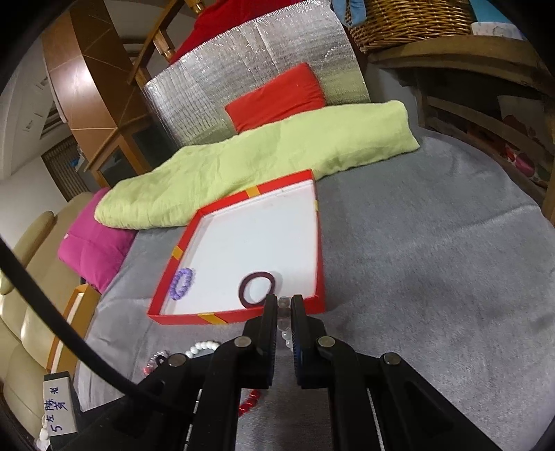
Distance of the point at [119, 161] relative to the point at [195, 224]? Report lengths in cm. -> 85.6
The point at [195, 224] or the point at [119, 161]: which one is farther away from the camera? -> point at [119, 161]
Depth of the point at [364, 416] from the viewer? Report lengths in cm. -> 4.2
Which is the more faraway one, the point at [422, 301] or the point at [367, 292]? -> point at [367, 292]
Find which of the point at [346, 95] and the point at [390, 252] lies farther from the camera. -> point at [346, 95]
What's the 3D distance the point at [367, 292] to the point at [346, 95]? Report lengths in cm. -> 86.6
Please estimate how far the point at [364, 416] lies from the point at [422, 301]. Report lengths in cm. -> 16.4
